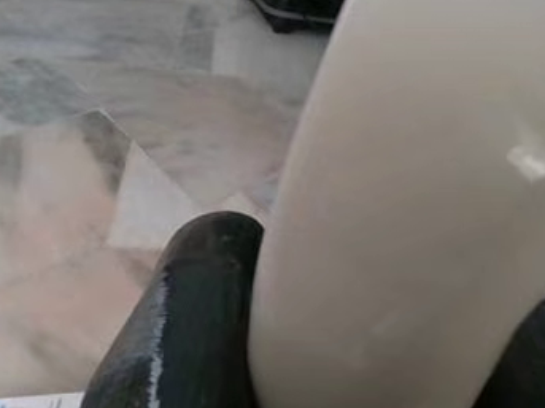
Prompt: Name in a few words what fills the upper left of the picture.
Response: Marble-look floor

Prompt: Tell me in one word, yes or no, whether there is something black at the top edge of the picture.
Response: Yes

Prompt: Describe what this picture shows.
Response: A large, smooth cream-coloured object sits close to the camera between dark gripper fingers, above a patterned stone-look floor with a black item at the top edge.

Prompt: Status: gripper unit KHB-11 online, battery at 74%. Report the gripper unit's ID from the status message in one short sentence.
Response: The gripper unit's ID is KHB-11.

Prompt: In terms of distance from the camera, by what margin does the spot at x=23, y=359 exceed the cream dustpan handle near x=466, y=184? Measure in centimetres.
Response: 76.4

